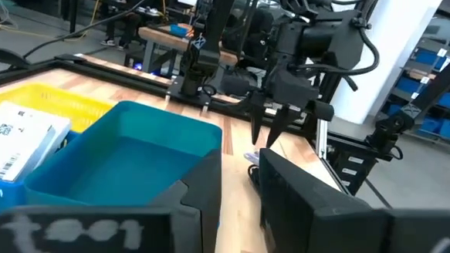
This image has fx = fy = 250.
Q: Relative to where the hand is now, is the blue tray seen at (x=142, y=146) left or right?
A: Left
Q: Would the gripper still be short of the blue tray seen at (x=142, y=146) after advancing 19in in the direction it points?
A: No
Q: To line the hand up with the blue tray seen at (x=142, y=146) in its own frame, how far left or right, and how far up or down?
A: Left by 6.0in; down by 5.9in
